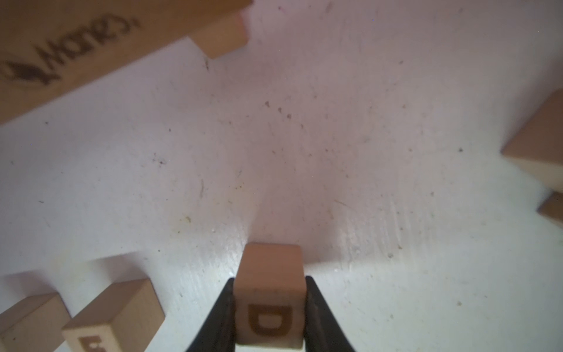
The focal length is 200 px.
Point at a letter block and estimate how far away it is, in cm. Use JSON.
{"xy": [268, 287], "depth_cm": 7.8}
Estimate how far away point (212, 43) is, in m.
0.08
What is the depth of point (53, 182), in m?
0.12
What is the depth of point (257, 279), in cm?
8.2
